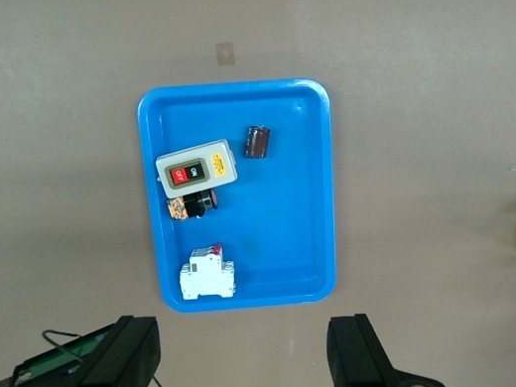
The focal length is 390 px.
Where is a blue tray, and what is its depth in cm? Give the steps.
Location: (272, 225)
Edges: (232, 84), (246, 306)
Apparent size = √((246 − 232)² + (306 − 84)²) = 222 px
Real size ≈ 32.7 cm
Distance = focal length × real size ÷ apparent size = 390 × 32.7 ÷ 222 = 57.4 cm
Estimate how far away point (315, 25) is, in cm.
53.7
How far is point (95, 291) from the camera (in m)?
0.60
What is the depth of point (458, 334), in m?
0.65
